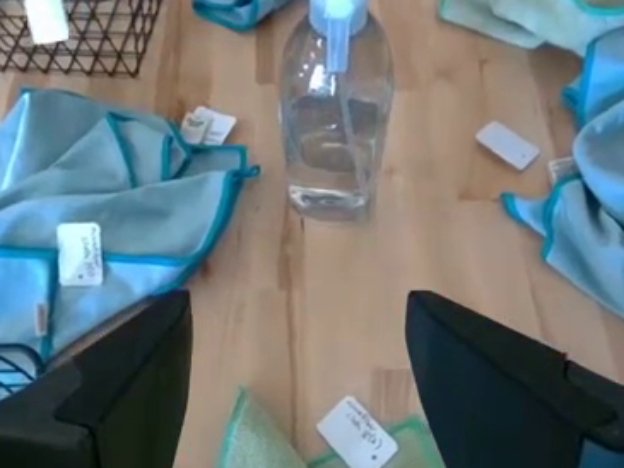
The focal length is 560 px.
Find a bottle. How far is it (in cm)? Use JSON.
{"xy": [335, 65], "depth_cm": 29.3}
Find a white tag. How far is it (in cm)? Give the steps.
Position in the image: (351, 431)
Edges: (339, 455), (375, 421)
Size in pixels = √((375 - 339)² + (455 - 421)²) = 50 px
Physical size ≈ 3.5 cm
Distance from the camera = focal length × physical size / size in pixels = 560 × 3.5 / 50 = 39.2 cm
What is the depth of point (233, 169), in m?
0.488
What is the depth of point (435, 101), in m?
0.525
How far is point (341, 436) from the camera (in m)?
0.393
